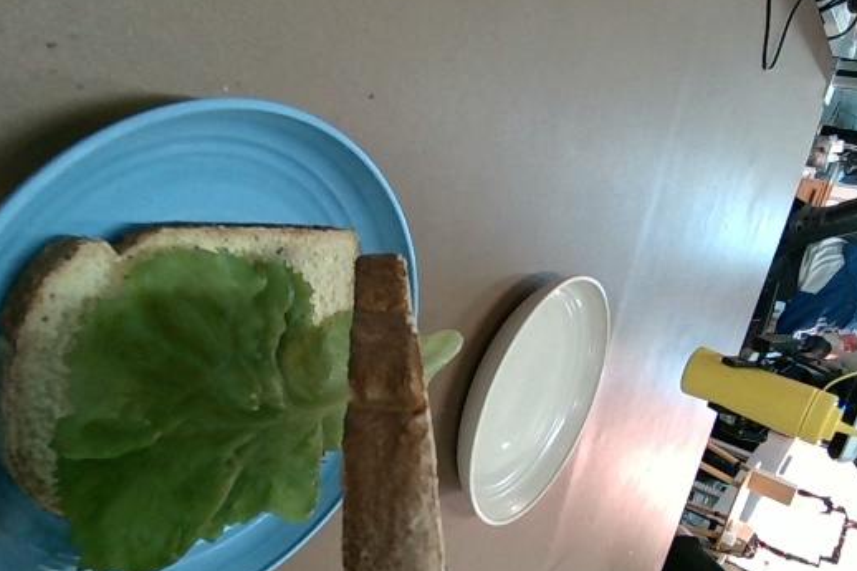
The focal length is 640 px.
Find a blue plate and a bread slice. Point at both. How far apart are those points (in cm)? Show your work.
Blue plate: pixel (215, 161), depth ≈ 22.2 cm
Bread slice: pixel (392, 513), depth ≈ 11.8 cm
Offset in the image plane ≈ 12.0 cm
Depth offset = 22.2 - 11.8 = 10.4 cm
Straight-line distance = √(offset in the image plane² + depth offset²) = √(12.0² + 10.4²) = 15.9 cm
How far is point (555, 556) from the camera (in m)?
0.74
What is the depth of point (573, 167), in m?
0.45
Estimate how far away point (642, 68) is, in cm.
49.3
